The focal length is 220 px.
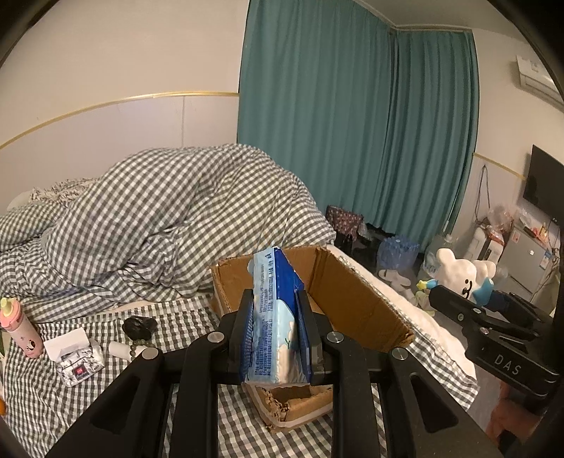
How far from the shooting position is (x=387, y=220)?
7.014 ft

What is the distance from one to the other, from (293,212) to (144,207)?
370 millimetres

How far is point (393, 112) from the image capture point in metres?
1.671

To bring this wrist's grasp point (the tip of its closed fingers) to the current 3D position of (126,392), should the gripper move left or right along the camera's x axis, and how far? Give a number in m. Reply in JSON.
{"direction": "left", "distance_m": 0.052}

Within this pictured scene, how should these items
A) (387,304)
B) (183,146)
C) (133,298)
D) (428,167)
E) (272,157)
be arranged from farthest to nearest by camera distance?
(428,167) → (272,157) → (183,146) → (133,298) → (387,304)

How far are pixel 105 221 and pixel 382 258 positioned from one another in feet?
5.986

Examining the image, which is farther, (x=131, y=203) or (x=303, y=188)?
(x=303, y=188)

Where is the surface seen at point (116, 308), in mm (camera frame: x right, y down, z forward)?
(-390, 166, 417)

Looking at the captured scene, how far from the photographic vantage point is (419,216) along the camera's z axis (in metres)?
1.777

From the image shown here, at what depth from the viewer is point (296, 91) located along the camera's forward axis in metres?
1.259

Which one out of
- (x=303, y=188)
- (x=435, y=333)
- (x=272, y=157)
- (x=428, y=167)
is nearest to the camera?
(x=435, y=333)

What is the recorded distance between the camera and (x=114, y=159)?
913 mm

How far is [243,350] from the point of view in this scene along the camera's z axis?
0.078 m

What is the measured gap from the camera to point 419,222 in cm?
180.2

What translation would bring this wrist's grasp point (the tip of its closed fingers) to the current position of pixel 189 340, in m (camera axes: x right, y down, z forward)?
(-0.170, 0.166, 0.256)

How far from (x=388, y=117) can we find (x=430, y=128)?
0.464 m

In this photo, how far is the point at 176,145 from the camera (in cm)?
106.6

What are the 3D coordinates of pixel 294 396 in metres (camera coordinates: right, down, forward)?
(0.036, 0.260, 0.296)

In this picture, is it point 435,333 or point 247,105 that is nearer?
point 435,333

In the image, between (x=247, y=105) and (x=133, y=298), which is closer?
(x=133, y=298)

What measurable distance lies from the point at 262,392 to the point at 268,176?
514 mm

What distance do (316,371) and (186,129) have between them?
1.301 meters

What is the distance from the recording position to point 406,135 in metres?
1.660

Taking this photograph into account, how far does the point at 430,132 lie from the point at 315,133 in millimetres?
1167

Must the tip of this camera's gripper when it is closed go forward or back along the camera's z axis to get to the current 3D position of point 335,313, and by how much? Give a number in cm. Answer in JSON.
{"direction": "forward", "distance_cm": 29.5}

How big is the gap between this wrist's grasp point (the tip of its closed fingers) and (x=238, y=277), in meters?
0.284

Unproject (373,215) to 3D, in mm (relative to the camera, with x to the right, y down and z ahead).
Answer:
(1119, -293, 2258)
